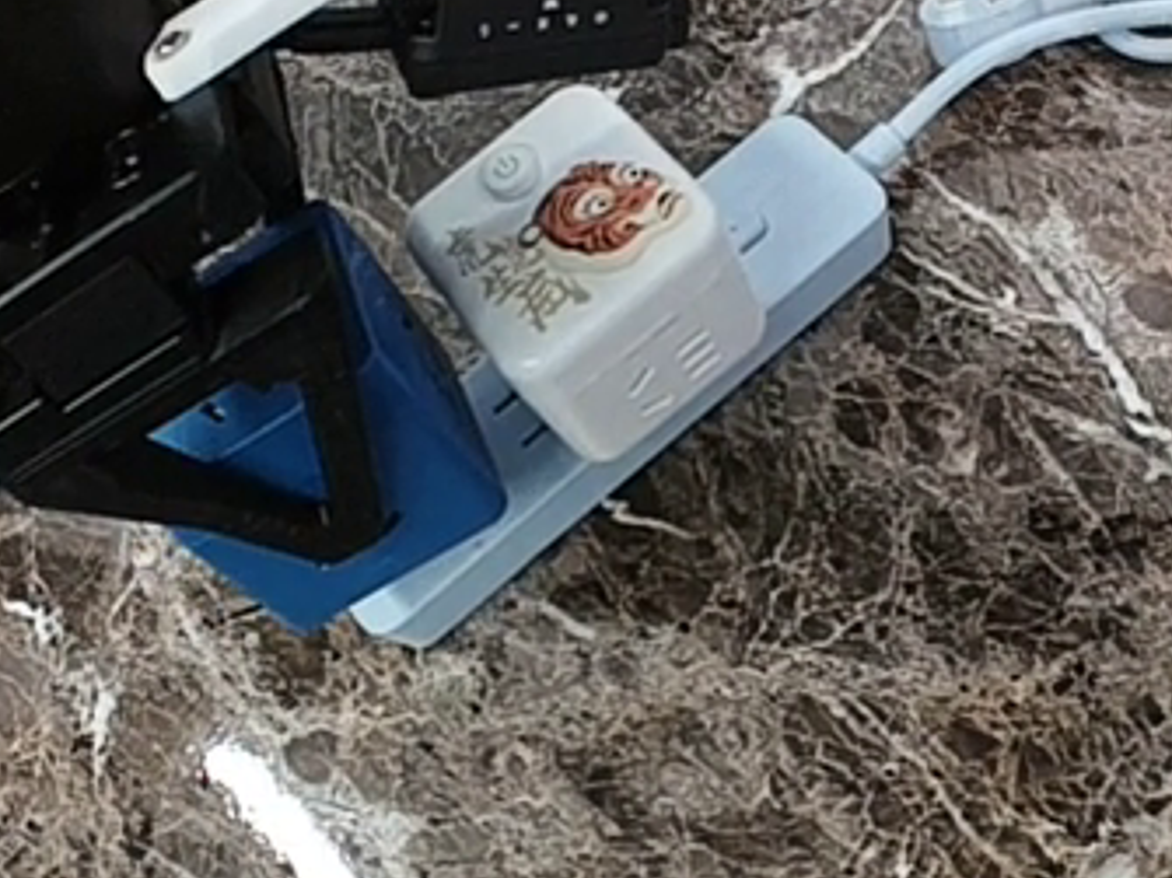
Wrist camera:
> Tapping the pale blue power strip on its left edge sends it which way, toward the centre or away from the centre of the image?
away from the centre
> If a detector's box for the tiger cube seen at (579, 253) landed squarely on the pale blue power strip, is the box displaced to the right or left of where it belongs?
right
